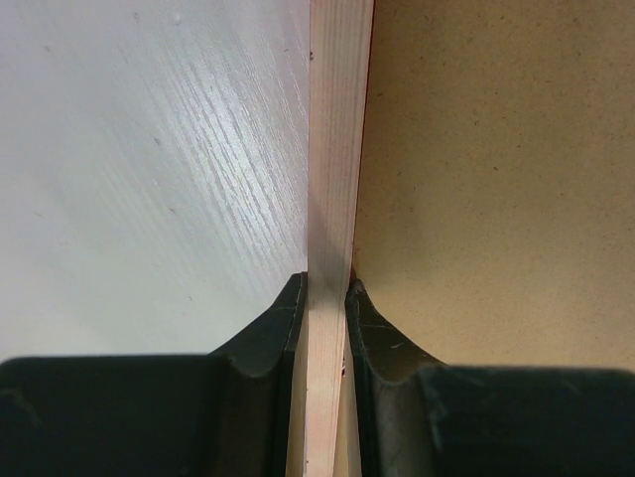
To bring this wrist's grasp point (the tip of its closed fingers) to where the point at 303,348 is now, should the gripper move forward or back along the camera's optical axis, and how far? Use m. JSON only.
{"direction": "back", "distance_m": 0.045}

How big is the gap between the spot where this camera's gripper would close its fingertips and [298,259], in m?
0.02

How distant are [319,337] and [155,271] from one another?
0.08 metres

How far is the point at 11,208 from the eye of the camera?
14.9cm

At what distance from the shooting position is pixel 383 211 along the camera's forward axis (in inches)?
5.38

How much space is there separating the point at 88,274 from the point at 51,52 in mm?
91

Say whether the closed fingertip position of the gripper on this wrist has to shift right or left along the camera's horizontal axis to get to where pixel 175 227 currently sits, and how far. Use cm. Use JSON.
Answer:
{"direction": "left", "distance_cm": 5.8}

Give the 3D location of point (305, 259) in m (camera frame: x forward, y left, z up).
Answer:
(0.156, 0.007, -0.008)

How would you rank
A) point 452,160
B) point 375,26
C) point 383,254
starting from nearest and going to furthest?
point 375,26 < point 452,160 < point 383,254

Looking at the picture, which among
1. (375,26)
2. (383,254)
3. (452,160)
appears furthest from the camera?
(383,254)

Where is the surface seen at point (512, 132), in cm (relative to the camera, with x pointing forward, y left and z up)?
(11.8, -5.8, 3.3)

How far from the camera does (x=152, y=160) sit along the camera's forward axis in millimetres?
134

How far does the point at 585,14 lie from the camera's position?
0.328 ft

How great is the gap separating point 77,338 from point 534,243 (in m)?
0.21

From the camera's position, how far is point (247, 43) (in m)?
0.11

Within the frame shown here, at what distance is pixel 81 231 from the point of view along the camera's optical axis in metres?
0.15

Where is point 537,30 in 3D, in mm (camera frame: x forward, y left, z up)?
(102, -57, 56)

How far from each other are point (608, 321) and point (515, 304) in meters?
0.04

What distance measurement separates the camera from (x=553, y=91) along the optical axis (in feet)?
0.36

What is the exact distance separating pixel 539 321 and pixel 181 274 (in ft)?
0.50

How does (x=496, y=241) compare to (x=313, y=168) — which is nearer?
(x=313, y=168)

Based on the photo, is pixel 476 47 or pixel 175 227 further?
pixel 175 227

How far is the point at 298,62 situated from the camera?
0.11 m

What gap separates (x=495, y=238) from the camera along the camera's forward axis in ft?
0.46

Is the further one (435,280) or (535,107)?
(435,280)

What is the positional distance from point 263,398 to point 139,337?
168 mm

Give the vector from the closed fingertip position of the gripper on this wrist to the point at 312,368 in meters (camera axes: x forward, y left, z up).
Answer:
(0.005, 0.005, -0.032)
